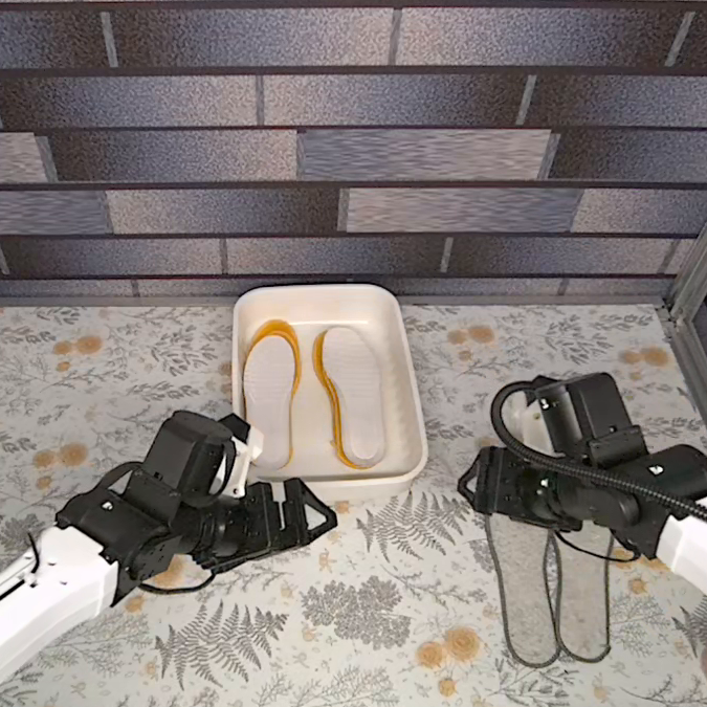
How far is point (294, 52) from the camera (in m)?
0.96
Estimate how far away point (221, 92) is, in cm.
100.5
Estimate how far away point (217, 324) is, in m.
1.21
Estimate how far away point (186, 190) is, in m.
1.12
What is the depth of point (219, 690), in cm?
85.6
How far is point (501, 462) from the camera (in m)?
0.73
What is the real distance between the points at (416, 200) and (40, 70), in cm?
55.0
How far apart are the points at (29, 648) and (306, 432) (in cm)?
60.0
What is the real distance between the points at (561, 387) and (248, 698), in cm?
48.9
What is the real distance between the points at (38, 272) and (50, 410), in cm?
26.3
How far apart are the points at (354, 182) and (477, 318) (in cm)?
30.1
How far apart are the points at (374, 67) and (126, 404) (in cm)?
57.6
